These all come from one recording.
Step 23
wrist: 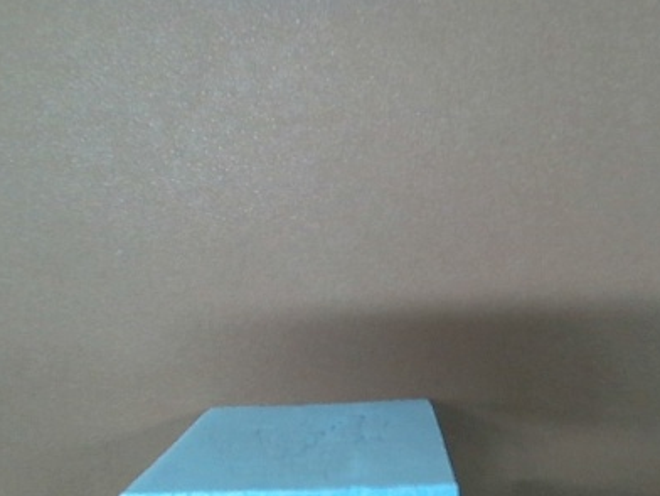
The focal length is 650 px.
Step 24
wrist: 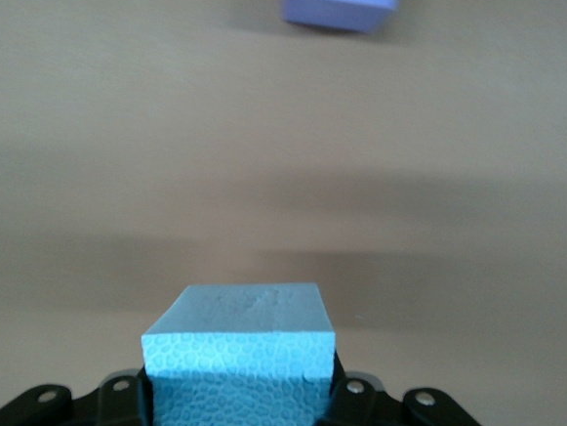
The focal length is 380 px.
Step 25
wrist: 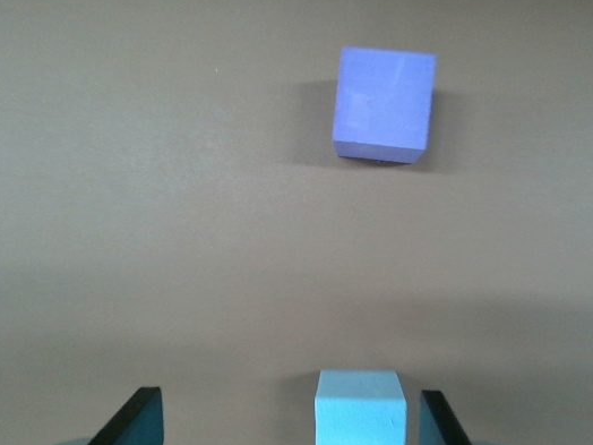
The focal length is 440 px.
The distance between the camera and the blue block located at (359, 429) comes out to 0.277 meters.
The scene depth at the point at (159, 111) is 0.359 meters.
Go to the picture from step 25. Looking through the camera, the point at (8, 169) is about 0.375 meters away.
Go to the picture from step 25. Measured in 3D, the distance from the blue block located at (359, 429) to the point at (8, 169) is 0.344 meters.
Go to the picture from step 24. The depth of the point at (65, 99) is 0.266 meters.
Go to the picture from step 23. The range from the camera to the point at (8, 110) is 0.178 meters.
